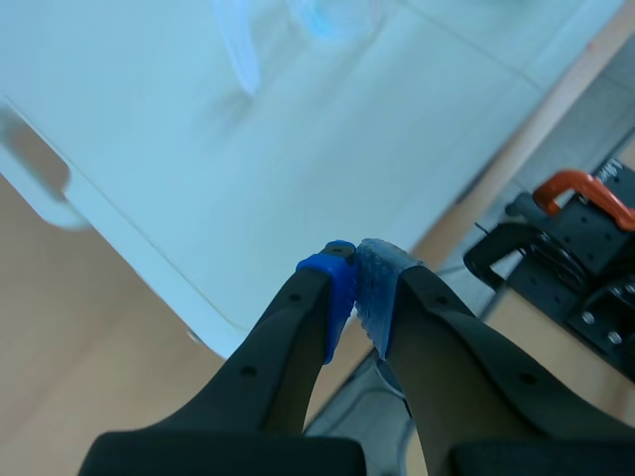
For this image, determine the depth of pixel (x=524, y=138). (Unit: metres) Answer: Close to 0.478 m.
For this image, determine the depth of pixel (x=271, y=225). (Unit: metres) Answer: Close to 0.264 m.
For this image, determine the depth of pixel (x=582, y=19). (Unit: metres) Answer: Close to 0.259 m.
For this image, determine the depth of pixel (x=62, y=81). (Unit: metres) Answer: Close to 0.313 m.
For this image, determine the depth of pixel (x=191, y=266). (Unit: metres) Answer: Close to 0.265 m.
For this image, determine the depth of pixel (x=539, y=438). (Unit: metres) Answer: Close to 0.057 m.
